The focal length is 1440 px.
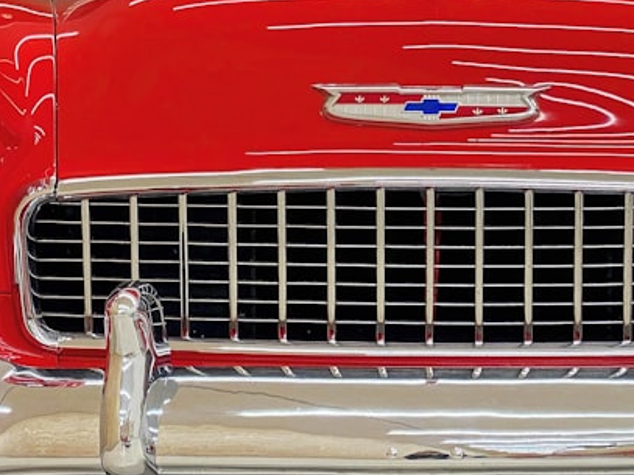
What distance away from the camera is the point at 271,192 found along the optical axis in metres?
1.60

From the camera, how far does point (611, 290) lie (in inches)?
64.9

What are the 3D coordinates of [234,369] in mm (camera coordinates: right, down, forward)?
(-90, 145, 1614)

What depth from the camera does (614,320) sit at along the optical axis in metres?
1.64

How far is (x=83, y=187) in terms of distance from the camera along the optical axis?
1.61 m

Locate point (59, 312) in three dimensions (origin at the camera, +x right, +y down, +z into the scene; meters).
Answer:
(-0.29, 0.08, 1.68)

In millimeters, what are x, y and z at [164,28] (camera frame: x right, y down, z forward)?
(-175, -241, 1668)

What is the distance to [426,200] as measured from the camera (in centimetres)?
160

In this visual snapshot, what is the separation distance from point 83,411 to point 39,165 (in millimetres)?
278

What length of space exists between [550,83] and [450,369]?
340 millimetres

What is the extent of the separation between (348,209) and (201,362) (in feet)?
0.78

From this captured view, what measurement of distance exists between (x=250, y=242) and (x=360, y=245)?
124mm

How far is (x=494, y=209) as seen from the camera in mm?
1614

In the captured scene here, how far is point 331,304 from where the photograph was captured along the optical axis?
163 cm

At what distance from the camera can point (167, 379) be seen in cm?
157

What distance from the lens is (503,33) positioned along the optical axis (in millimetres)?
1628

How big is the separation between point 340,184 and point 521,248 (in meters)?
0.22

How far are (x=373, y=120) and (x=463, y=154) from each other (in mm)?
107
